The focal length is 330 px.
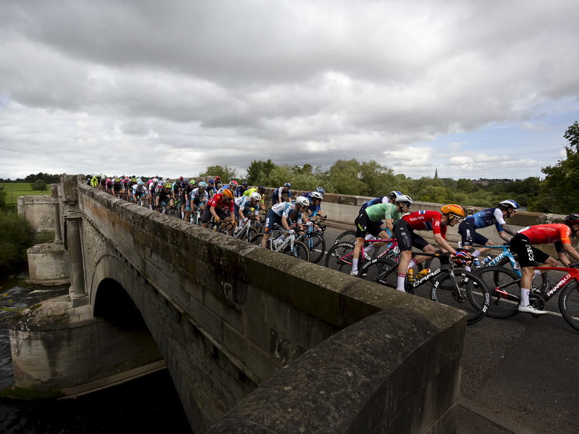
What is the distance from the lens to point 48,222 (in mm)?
54619

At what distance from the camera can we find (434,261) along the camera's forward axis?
8.35 meters

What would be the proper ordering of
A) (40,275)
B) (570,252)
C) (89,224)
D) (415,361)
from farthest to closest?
(40,275) → (89,224) → (570,252) → (415,361)

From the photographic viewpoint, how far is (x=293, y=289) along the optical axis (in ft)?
9.13

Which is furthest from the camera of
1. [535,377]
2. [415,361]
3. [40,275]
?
[40,275]

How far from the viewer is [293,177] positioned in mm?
46387

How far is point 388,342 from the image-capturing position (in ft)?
5.76

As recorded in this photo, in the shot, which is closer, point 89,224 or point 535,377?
point 535,377

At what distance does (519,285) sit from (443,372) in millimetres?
3738

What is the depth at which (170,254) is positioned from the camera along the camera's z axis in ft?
16.4

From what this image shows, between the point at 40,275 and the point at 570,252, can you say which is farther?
the point at 40,275

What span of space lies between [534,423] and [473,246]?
437 cm

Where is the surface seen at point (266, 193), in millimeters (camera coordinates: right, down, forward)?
(-1193, -1169, 16815)

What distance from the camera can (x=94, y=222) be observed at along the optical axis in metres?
12.2

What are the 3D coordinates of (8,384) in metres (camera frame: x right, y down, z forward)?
(-13.59, 8.12, 15.83)

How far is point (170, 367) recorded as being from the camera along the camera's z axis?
19.3 ft

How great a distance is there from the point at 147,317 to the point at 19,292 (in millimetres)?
34371

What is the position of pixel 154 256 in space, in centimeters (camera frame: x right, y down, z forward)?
(-238, 69, 579)

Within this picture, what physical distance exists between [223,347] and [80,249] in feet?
55.4

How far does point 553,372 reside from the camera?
3.45 metres

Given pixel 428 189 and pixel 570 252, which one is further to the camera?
pixel 428 189

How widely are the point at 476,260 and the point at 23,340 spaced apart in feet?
54.3

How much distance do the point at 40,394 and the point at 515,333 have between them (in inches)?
679
